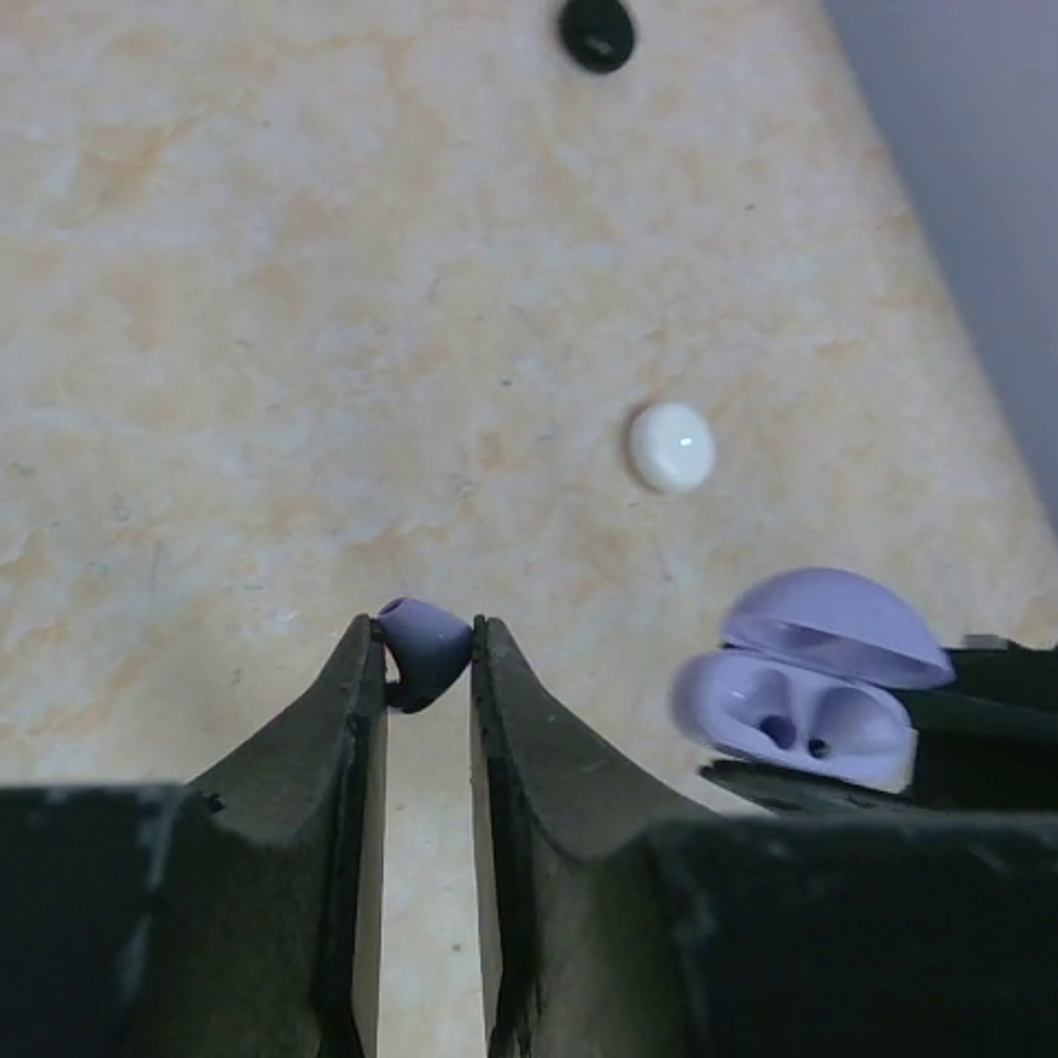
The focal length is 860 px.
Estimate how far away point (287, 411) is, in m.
0.377
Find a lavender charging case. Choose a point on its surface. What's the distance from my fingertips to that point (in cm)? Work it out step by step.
Where the fingertips would meet: pixel (433, 641), depth ≈ 14.9 cm
Lavender charging case: pixel (821, 638), depth ≈ 16.9 cm
Forward = object depth − fingertip depth = 16.9 − 14.9 = 2.0 cm
Right of the fingertips ≈ 7.6 cm
Down from the fingertips ≈ 0.2 cm
Straight-line distance = √(forward² + right² + down²) = √(2.0² + 7.6² + 0.2²) = 7.9 cm
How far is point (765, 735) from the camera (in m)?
0.178
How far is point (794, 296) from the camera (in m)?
0.545
